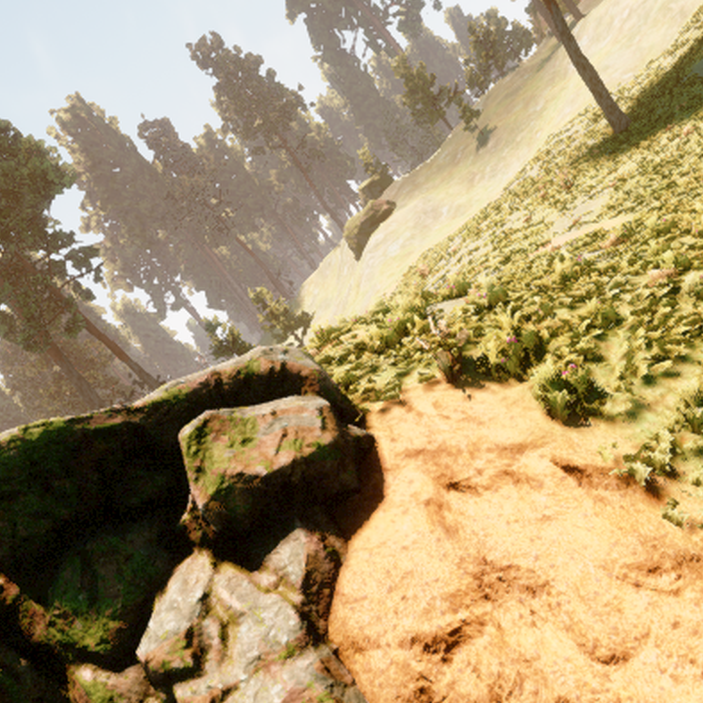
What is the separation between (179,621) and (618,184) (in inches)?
753

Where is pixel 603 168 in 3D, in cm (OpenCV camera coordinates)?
(955, -677, 2146)

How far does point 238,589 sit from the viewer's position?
5256 millimetres

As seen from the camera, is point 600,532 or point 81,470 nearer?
point 600,532

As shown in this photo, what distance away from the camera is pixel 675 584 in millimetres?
4275

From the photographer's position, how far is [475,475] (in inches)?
224

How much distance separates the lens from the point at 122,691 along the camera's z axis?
5386 mm

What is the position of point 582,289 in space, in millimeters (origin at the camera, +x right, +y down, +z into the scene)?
(3611, -926, 8711)

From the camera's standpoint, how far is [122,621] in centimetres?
558

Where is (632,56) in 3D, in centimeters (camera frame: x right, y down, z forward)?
(1673, -1725, 3429)

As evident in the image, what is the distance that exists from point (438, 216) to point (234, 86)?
4399 cm

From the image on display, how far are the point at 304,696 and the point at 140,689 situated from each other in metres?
2.02

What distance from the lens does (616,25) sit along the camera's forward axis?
39.3 metres

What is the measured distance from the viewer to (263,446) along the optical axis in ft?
18.9

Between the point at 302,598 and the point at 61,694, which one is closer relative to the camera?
the point at 302,598

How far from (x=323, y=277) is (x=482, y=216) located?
49.3 m

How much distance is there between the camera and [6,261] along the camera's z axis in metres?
45.6

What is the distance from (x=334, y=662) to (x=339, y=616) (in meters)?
0.44

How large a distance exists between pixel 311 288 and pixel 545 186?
175 ft

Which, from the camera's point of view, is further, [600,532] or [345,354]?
[345,354]

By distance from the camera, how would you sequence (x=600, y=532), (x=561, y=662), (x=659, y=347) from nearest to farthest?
(x=561, y=662)
(x=600, y=532)
(x=659, y=347)

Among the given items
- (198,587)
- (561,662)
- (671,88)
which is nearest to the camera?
(561,662)

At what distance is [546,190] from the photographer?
916 inches
